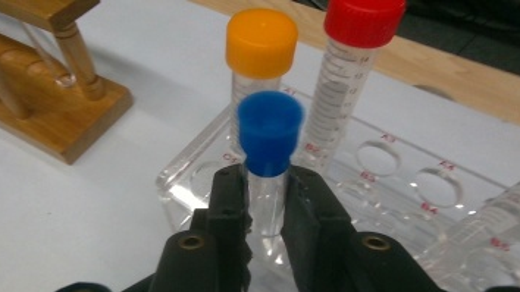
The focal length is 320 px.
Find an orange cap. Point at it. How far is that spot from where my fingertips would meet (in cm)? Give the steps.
Where the fingertips would meet: at (258, 194), depth: about 11.2 cm
Orange cap: at (262, 33), depth: about 8.9 cm
Ahead = object depth - fingertip depth = 8.9 - 11.2 = -2.3 cm
Right of the fingertips: about -0.1 cm
Down from the fingertips: about -4.7 cm
Total distance = sqrt(ahead^2 + right^2 + down^2) = sqrt((-2.3)^2 + (-0.1)^2 + (-4.7)^2) = 5.2 cm
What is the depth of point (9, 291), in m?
0.165
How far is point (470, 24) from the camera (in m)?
1.428
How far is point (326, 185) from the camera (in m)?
0.088
